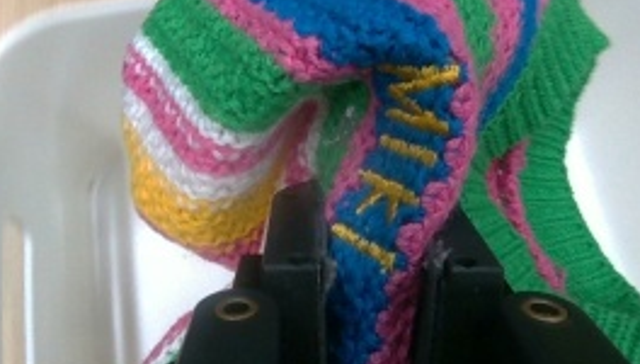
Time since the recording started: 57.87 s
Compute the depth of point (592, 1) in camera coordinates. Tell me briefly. About 0.240 metres from the camera.
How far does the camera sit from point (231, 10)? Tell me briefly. It's 0.084 metres away.
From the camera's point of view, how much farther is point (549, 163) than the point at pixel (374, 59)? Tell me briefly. 0.048 metres more distance.
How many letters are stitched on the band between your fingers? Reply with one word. Four
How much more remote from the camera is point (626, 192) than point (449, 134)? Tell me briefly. Just about 0.197 metres.
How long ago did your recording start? 57.87 seconds ago
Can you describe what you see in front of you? A colourful striped knitted item is held up between my two dark gripper fingers, with a name stitched along one band. Behind and below it is a pale plastic container, and more knitted fabric hangs to the right.
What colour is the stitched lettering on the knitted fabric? The stitched lettering is golden yellow.
